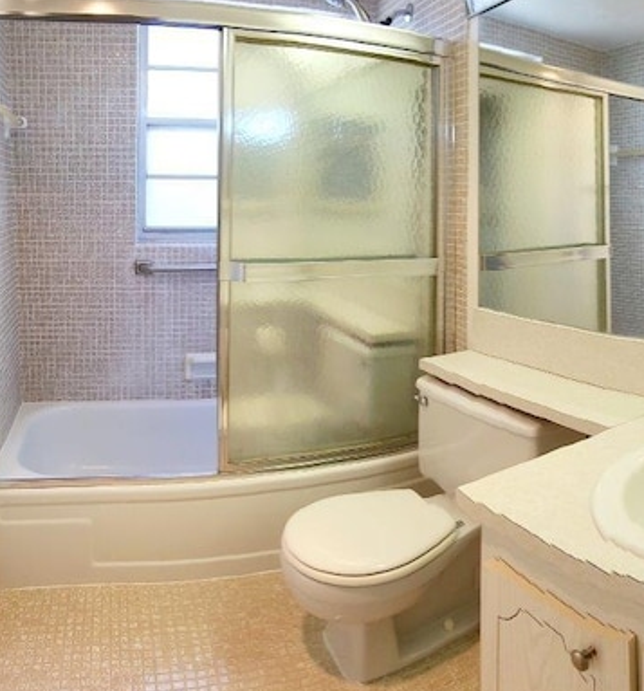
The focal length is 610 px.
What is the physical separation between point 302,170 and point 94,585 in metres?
1.59

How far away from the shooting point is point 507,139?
1.98m

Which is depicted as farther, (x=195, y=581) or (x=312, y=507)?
(x=195, y=581)

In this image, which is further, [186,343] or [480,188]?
[186,343]

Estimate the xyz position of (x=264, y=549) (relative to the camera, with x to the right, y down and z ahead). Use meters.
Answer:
(-0.20, 0.72, 2.22)

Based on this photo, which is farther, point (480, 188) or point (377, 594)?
point (480, 188)

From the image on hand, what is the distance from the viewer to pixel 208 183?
3.13 meters

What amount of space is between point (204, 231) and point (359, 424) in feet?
4.44

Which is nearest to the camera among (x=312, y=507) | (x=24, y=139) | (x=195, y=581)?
(x=312, y=507)

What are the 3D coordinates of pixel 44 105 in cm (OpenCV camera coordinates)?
(-127, -111, 282)

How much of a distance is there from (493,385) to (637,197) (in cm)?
63

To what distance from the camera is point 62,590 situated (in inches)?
84.4

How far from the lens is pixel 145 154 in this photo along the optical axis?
298 cm

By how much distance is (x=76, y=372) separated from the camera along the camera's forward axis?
3.02m

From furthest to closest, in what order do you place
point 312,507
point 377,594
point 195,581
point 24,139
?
point 24,139 > point 195,581 > point 312,507 > point 377,594

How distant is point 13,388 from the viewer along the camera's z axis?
9.11 ft

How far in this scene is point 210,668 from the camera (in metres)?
1.78

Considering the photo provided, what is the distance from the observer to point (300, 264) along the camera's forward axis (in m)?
2.13

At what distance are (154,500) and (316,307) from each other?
0.87 metres

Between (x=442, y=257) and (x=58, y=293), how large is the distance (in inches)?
72.1

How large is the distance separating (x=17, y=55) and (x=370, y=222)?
73.1 inches

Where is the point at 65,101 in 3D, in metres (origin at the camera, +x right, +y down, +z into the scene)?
(-1.18, -1.14, 2.84)

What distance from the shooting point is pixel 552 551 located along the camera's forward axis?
890mm
